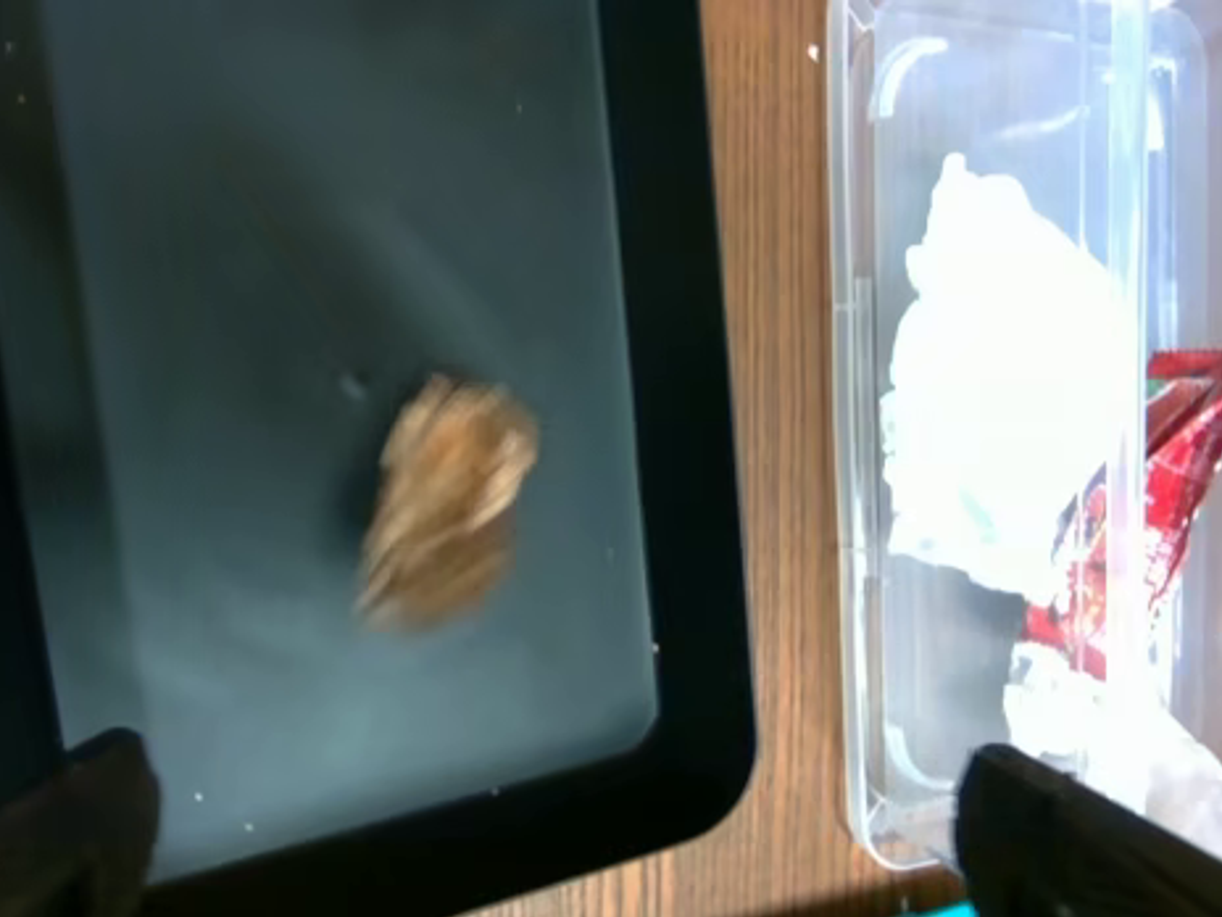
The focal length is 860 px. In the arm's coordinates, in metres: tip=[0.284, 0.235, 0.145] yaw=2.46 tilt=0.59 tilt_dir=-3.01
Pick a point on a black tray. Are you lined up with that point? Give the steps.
Black tray: pixel (251, 206)
Spot straight below the gripper: (328, 579)
Gap right in the image ≈ -0.019 m
Gap up in the image ≈ 0.098 m
Image right, in the arm's axes = (cos(yaw), sin(yaw)) = (cos(2.46), sin(2.46)) = (-0.777, 0.630)
Image up, in the arm's axes = (-sin(yaw), cos(yaw)) = (-0.630, -0.777)
Move = gap right × image right + gap up × image up = -0.019 × (-0.777, 0.630) + 0.098 × (-0.630, -0.777) = (-0.047, -0.088) m
New position = tip + move = (0.284, 0.235) + (-0.047, -0.088) = (0.237, 0.147) m
Length of the move = √((-0.047)² + (-0.088)²) = 0.100 m
Lined up (within 0.02 m)? 0.100 ≥ 0.02, so no
